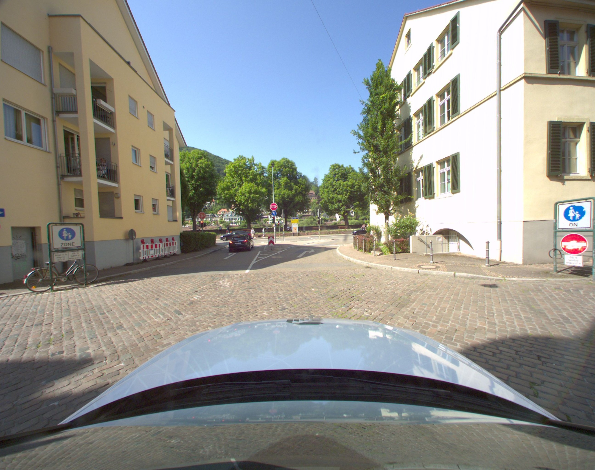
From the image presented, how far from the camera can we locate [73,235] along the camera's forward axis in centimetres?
755

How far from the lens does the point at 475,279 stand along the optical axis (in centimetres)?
662

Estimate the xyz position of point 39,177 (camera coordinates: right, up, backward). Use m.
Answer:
(-10.69, 2.24, -9.08)

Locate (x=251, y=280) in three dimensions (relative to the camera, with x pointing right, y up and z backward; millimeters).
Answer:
(-1643, -1499, -7271)

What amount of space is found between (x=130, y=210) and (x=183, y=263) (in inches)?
158

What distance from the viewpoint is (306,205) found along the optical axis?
161ft

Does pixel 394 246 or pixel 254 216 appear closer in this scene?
pixel 394 246

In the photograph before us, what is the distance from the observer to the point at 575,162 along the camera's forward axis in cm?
813

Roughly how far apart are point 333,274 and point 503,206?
6.95m

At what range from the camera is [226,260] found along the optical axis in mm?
13225

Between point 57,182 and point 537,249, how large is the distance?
19289 mm

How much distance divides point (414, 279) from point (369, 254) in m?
5.41

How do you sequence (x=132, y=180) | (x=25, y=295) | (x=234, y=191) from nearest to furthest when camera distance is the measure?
(x=25, y=295) → (x=132, y=180) → (x=234, y=191)

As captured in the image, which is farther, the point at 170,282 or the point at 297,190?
the point at 297,190

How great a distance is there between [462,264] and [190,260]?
572 inches

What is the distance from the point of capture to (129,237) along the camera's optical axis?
40.3 feet

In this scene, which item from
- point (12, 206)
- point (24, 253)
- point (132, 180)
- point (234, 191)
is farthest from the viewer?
point (234, 191)

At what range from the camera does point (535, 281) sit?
6.08 metres

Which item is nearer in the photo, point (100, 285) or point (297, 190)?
point (100, 285)

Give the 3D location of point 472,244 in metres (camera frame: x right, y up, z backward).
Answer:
(7.57, -0.46, -9.86)

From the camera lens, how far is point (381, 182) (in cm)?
1353

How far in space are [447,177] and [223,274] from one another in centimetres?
1170

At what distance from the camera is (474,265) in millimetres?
7862
